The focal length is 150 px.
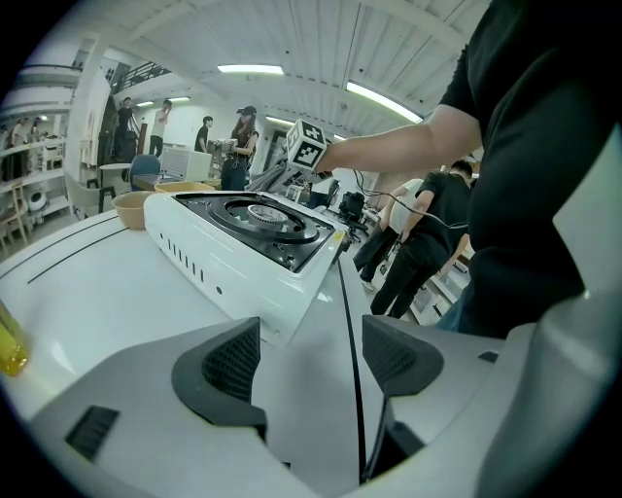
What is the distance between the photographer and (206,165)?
3.455 feet

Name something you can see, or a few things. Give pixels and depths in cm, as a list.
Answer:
- stove [234, 257]: 12.1 cm

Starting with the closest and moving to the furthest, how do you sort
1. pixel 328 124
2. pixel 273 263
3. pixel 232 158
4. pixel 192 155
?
1. pixel 273 263
2. pixel 192 155
3. pixel 232 158
4. pixel 328 124

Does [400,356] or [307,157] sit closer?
[400,356]

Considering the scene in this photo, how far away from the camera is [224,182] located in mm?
1515

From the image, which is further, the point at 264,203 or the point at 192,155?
the point at 192,155

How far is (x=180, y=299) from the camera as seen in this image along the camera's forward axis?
0.151 meters

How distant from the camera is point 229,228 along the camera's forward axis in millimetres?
153

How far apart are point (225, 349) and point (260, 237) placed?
0.124 meters

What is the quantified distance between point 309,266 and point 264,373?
5.11 inches

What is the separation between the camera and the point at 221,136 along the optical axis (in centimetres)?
327.0

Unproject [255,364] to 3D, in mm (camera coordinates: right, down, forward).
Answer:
(-35, 72, 73)

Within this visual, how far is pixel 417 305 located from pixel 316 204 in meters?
2.802

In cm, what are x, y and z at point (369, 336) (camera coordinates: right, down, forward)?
(3.7, 5.7, 8.2)

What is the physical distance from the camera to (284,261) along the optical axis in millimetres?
139

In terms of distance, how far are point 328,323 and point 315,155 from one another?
1.067ft

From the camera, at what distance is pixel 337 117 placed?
3.204 metres

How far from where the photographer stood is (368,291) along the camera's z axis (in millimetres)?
1987
